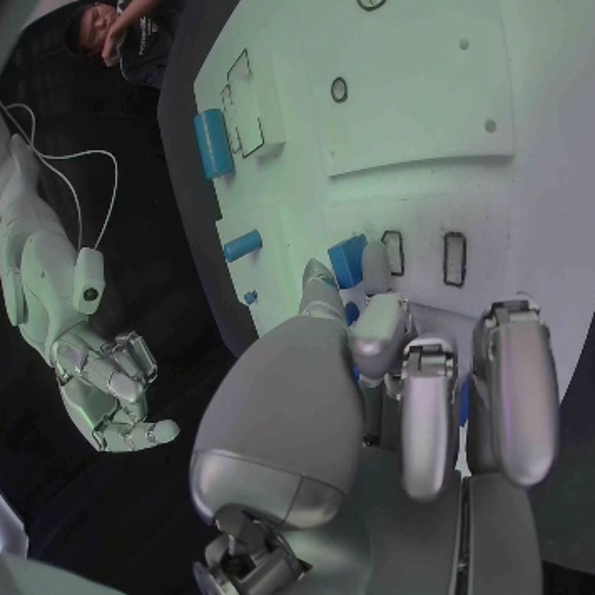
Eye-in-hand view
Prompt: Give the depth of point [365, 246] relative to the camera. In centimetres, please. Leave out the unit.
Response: 13.1

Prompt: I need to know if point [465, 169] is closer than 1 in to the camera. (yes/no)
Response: no

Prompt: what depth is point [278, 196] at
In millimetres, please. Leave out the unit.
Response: 197

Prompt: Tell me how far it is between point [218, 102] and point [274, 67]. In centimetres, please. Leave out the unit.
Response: 10.9

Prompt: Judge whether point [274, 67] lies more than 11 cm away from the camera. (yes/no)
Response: yes

